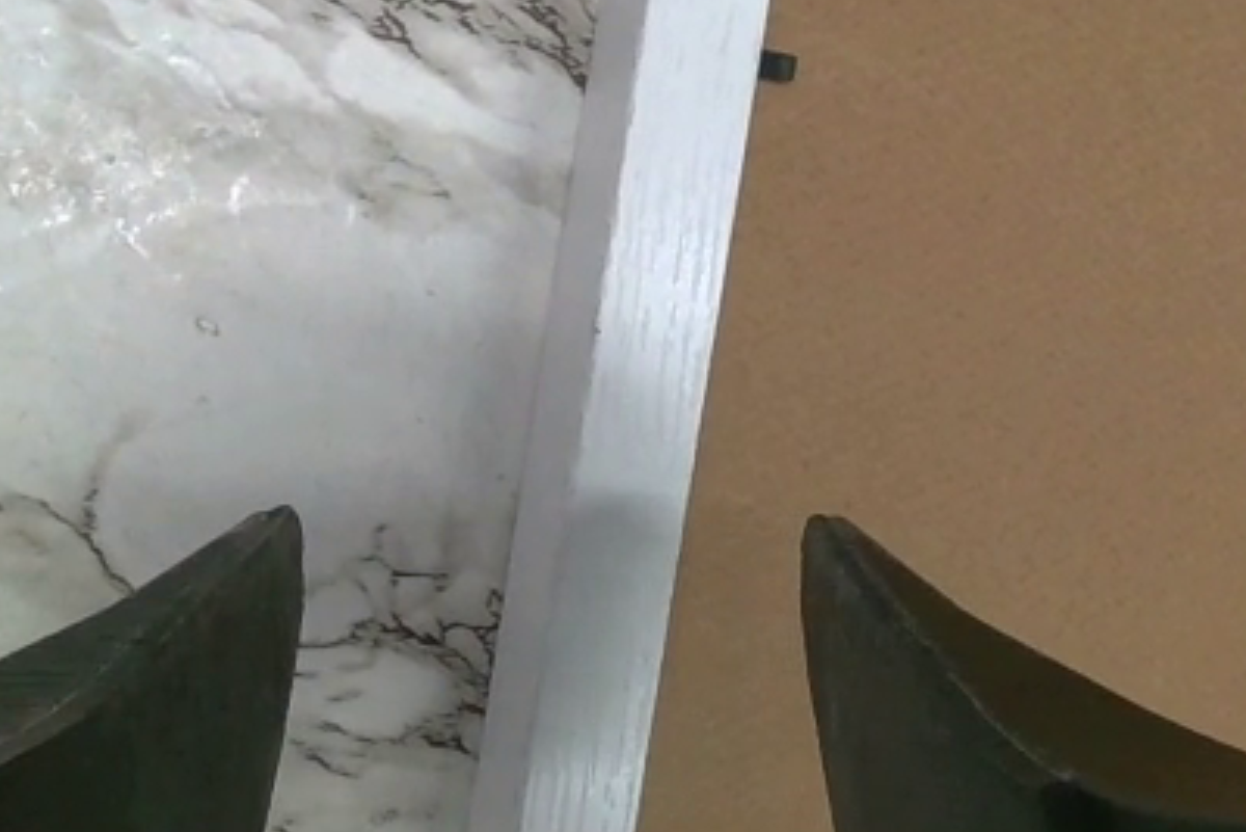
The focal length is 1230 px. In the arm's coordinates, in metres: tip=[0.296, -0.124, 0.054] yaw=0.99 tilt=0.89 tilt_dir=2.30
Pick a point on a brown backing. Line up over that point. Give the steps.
Brown backing: pixel (1160, 294)
Going straight down, the gripper lands at: (479, 504)
Error right in the picture ≈ 0.109 m
Error up in the picture ≈ 0.032 m
Picture right, in the arm's axes = (cos(yaw), sin(yaw)) = (cos(0.99), sin(0.99)) = (0.549, 0.836)
Picture up, in the arm's axes = (-sin(yaw), cos(yaw)) = (-0.836, 0.549)
Move = error right × picture right + error up × picture up = 0.109 × (0.549, 0.836) + 0.032 × (-0.836, 0.549) = (0.033, 0.109) m
Target = tip + move = (0.296, -0.124) + (0.033, 0.109) = (0.329, -0.015) m
Length of the move = √(0.033² + 0.109²) = 0.114 m
Lined up already (within 0.02 m)? 0.114 ≥ 0.02, so no
